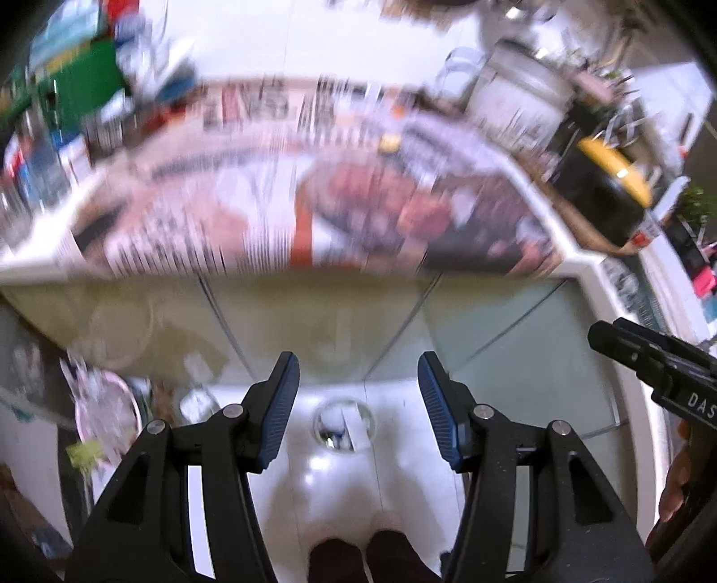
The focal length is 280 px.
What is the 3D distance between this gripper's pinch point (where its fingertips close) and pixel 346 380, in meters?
0.770

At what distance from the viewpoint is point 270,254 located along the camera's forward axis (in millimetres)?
261

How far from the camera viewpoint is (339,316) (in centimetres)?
43.9

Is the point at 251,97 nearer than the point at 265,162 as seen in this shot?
No

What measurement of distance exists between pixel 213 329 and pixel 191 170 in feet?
0.868

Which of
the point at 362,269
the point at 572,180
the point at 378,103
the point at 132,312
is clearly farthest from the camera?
the point at 378,103

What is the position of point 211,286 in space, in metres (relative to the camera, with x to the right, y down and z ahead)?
(-0.191, -0.003, 0.319)

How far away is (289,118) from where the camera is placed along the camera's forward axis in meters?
0.417

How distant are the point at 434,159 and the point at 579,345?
45.7 centimetres

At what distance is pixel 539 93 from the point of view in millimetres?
377

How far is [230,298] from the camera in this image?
0.349 meters

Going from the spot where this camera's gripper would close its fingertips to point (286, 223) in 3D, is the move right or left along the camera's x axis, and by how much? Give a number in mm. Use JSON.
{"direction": "left", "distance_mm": 74}

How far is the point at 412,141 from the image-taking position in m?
0.439

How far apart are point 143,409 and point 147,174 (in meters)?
0.776

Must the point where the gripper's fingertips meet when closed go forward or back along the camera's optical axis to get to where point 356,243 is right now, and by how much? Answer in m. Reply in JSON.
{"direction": "forward", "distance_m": 0.145}

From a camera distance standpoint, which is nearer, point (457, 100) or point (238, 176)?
point (238, 176)

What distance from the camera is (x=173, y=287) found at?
30.5 cm

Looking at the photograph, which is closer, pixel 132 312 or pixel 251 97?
pixel 132 312

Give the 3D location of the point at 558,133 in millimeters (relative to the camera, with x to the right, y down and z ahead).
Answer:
(604, -472, 573)

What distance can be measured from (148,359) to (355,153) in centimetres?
67.0

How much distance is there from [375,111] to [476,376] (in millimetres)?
792

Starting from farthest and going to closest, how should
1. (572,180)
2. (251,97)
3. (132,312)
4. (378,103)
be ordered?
(378,103)
(251,97)
(572,180)
(132,312)

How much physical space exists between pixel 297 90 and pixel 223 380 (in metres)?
0.822

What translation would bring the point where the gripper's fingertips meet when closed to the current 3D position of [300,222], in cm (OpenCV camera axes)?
(-6.0, -10.3, 14.3)

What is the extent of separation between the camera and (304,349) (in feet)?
1.813

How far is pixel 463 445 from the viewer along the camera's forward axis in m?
0.064

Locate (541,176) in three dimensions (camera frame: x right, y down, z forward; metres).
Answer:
(0.395, -0.244, 0.468)
